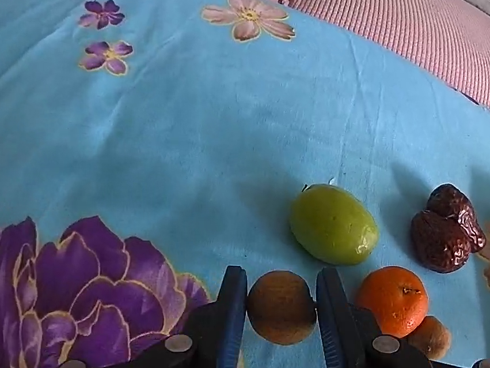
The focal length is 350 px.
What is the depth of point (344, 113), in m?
0.27
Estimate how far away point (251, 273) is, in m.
0.17
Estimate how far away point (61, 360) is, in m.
0.12
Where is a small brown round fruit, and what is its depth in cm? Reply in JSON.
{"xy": [278, 304], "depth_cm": 11.6}
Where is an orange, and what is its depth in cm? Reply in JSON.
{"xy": [391, 293], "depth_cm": 16.2}
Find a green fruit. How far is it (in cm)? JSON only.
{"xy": [330, 223], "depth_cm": 17.7}
